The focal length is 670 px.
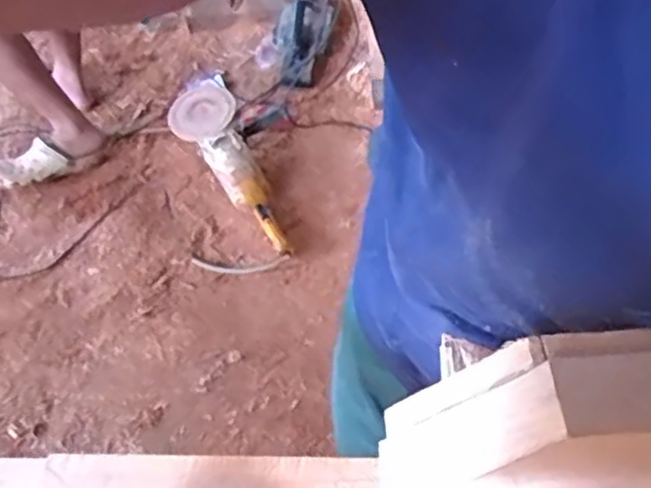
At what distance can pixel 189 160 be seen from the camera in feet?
6.38

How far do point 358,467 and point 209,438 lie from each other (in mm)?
1021

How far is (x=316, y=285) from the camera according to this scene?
1587mm

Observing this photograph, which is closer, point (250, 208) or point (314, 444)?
point (314, 444)

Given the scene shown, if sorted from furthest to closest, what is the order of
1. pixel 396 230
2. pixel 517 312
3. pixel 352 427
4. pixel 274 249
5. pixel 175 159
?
pixel 175 159 → pixel 274 249 → pixel 352 427 → pixel 396 230 → pixel 517 312

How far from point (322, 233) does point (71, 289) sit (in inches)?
24.44

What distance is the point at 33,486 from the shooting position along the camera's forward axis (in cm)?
44.2

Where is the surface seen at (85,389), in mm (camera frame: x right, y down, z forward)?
(-523, 318, 1502)

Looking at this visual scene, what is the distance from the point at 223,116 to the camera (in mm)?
1831

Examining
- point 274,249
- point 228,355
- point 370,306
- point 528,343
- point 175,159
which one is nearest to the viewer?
point 528,343

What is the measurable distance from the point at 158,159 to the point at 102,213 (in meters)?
0.24

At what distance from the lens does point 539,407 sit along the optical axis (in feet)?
0.75

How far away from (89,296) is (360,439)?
1.16 meters

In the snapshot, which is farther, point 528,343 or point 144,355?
point 144,355

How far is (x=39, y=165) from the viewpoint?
192.4 cm

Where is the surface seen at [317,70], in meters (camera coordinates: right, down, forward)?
(-0.024, -0.537, 2.068)

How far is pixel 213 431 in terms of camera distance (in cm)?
139.0

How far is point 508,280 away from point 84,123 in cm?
168.0

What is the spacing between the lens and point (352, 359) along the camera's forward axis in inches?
23.34

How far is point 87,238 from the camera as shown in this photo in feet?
5.82

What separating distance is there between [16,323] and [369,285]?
134.1cm

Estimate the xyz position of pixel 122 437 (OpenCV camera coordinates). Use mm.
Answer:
(-416, 398, 1406)

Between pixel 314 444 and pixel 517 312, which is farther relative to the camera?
pixel 314 444
